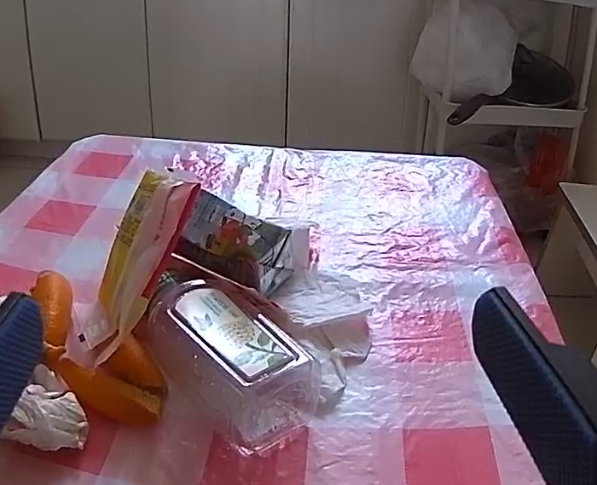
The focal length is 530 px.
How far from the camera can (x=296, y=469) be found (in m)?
0.28

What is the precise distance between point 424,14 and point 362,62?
0.647 ft

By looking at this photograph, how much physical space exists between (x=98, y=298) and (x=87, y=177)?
8.40 inches

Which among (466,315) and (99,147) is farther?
(99,147)

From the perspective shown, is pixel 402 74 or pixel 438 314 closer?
pixel 438 314

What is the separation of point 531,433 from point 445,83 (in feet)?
3.43

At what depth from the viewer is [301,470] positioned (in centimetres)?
27.9

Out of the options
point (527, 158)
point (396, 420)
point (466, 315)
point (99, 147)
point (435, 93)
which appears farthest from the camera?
point (527, 158)

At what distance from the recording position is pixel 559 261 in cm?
99.6

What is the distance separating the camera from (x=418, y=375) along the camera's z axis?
34.2cm

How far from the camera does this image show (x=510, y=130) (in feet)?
4.20

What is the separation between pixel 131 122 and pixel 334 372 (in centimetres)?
123.7

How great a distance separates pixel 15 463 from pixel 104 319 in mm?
123

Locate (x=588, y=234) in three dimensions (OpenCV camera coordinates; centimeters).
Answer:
(48.7, 0.6, 78.9)

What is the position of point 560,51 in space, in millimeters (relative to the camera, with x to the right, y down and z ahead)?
(696, -465, 1183)

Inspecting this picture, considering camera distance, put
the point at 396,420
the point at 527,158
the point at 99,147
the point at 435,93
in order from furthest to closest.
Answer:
the point at 527,158, the point at 435,93, the point at 99,147, the point at 396,420

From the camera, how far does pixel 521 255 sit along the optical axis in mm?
456

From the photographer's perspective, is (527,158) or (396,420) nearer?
(396,420)

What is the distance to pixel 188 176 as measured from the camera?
560 millimetres

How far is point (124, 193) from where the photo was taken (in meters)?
0.53

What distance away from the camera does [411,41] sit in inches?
46.66

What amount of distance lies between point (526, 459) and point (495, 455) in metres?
0.02

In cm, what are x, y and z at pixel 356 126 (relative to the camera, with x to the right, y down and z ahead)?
(15.4, -29.8, 133.7)
